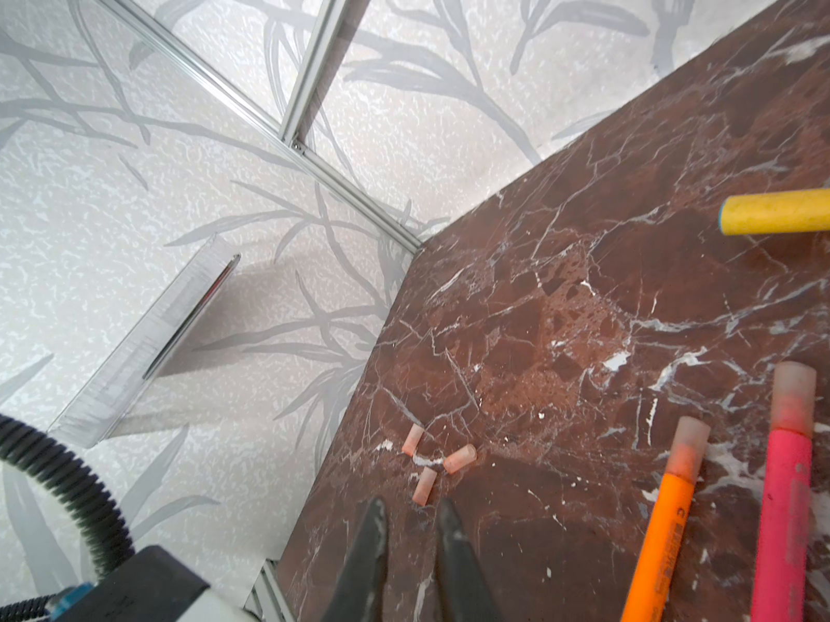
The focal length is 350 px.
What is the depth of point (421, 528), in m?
0.372
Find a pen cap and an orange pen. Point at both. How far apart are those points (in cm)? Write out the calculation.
Pen cap: pixel (690, 439), depth ≈ 21.1 cm
Orange pen: pixel (663, 540), depth ≈ 19.6 cm
Gap in the image plane ≈ 5.6 cm
Depth gap = 21.1 - 19.6 = 1.5 cm
Distance = sqrt(gap in the image plane^2 + depth gap^2) = sqrt(5.6^2 + 1.5^2) = 5.8 cm
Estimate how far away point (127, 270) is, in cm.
63.6
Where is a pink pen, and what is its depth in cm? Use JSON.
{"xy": [784, 527], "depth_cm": 16.3}
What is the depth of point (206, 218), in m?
0.716
